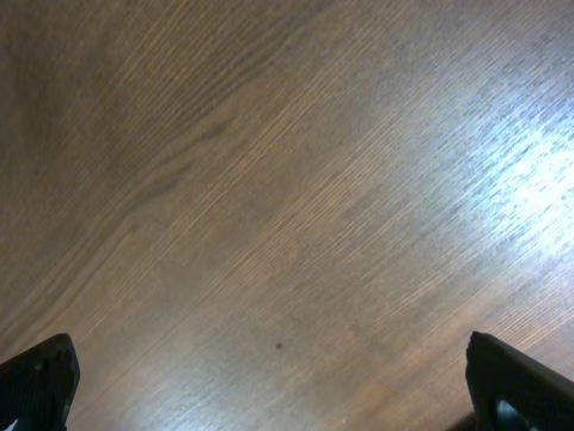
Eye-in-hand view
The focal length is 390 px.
How far is the surface at [264, 188] from where the picture was taken?
A. 26.4 cm
B. 16.8 cm
A
Ranking the surface at [181, 295] and the surface at [49, 126] by distance from the camera, which comes out farther?
A. the surface at [49, 126]
B. the surface at [181, 295]
B
How far is it from the surface at [316, 90] over to the surface at [49, 126]?
A. 27.6 cm
B. 17.6 cm
B
Estimate how far from the lens the surface at [385, 119] is.
A. 11.5 cm
B. 25.1 cm
B
